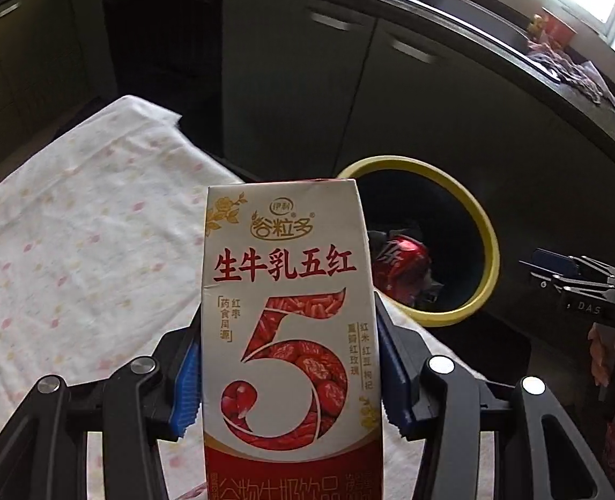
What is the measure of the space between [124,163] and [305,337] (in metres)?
0.29

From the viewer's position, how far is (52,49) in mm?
880

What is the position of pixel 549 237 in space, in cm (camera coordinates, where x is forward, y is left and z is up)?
(68.5, -62.6, 1.7)

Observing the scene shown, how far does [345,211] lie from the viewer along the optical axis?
107 mm

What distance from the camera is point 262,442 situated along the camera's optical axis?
0.265ft

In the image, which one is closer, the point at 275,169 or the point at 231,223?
the point at 231,223

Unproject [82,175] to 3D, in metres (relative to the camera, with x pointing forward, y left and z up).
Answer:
(0.268, 0.224, 0.070)

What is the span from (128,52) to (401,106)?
1.00 meters

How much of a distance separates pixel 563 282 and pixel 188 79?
3.578ft

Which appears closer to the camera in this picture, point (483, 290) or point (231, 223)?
point (231, 223)

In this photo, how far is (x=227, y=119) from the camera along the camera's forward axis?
98.2cm

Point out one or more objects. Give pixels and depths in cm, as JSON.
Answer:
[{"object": "carton", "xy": [290, 351], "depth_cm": 9.1}, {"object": "bin", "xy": [485, 233], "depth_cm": 39.8}]

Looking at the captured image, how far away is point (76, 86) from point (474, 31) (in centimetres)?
159.8

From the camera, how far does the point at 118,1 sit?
746 mm

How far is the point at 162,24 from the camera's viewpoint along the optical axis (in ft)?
2.53

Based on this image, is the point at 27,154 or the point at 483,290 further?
the point at 27,154

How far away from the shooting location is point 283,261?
0.10m

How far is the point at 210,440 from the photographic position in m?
0.08
